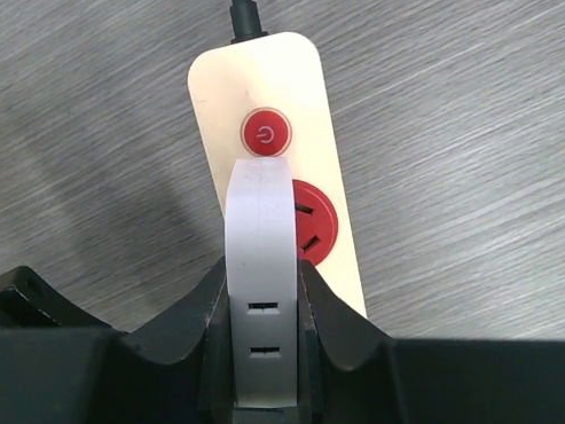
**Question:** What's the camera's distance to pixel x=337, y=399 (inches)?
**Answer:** The depth is 2.4 in.

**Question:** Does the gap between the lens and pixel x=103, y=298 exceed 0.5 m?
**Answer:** no

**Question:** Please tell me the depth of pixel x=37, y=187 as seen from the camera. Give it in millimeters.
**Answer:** About 232 mm from the camera.

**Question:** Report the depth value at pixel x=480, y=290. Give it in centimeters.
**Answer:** 22.2 cm, roughly.

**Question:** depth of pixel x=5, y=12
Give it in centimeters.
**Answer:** 21.9 cm, roughly.

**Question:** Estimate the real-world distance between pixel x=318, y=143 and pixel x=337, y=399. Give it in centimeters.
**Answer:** About 10.5 cm apart.

